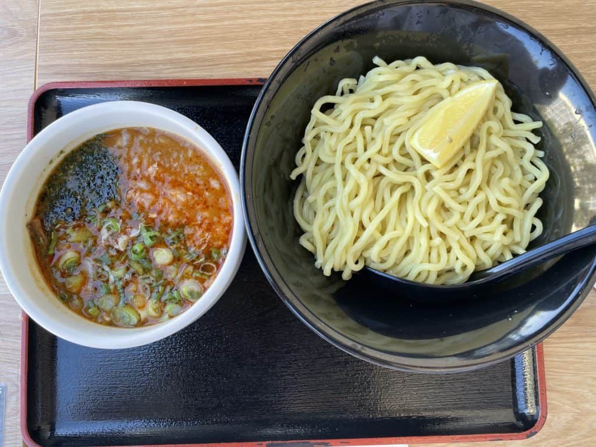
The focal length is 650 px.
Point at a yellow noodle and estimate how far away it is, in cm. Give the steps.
Pixel: (407, 188)
Endpoints: (296, 165), (538, 195)
Size in pixels = sqrt((538 - 296)^2 + (195 - 165)^2) = 244 px
Real size ≈ 15.6 cm
Depth = focal length * real size / size in pixels = 650 * 15.6 / 244 = 41.6 cm
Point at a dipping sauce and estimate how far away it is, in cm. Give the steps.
Pixel: (132, 227)
Endpoints: (57, 295), (206, 158)
Size in pixels = sqrt((206 - 57)^2 + (295 - 158)^2) = 202 px
Real size ≈ 13.0 cm
Depth = focal length * real size / size in pixels = 650 * 13.0 / 202 = 41.8 cm
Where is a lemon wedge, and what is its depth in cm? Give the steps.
Pixel: (451, 122)
Endpoints: (421, 154), (493, 79)
Size in pixels = sqrt((493 - 421)^2 + (154 - 79)^2) = 104 px
Real size ≈ 6.5 cm
Depth = focal length * real size / size in pixels = 650 * 6.5 / 104 = 40.6 cm
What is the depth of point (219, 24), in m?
0.49
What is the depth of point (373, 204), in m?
0.42
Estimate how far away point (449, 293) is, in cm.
41.2
